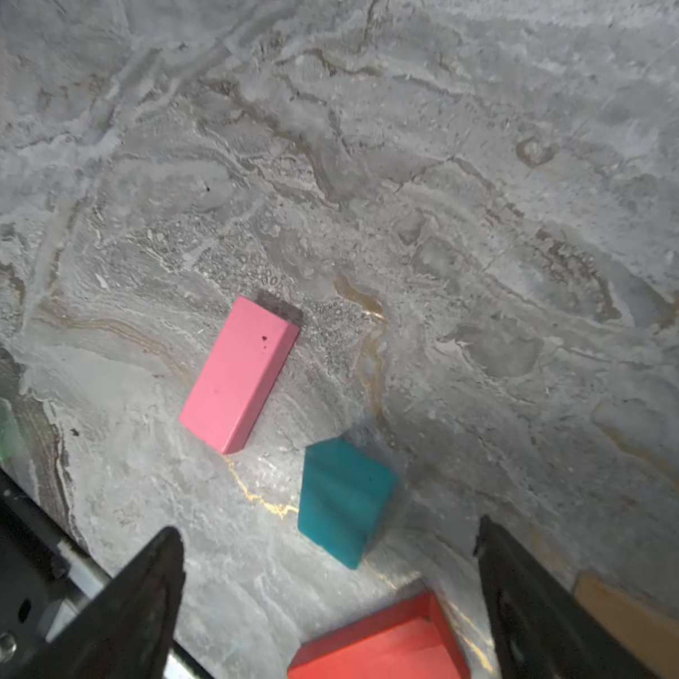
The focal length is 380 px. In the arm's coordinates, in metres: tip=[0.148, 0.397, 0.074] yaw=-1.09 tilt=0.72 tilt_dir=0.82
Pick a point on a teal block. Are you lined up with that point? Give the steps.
Teal block: pixel (349, 484)
Where the gripper would land if it went straight down: (373, 506)
Offset right in the picture ≈ -0.010 m
Offset up in the picture ≈ 0.006 m
Picture right, in the arm's axes = (cos(yaw), sin(yaw)) = (cos(-1.09), sin(-1.09)) = (0.462, -0.887)
Picture up, in the arm's axes = (-sin(yaw), cos(yaw)) = (0.887, 0.462)
Move = offset right × picture right + offset up × picture up = -0.010 × (0.462, -0.887) + 0.006 × (0.887, 0.462) = (0.001, 0.012) m
Goal = tip + move = (0.148, 0.397) + (0.001, 0.012) = (0.149, 0.409) m
Distance to move = √(0.001² + 0.012²) = 0.012 m
Lined up (within 0.02 m)? 0.012 < 0.02, so yes
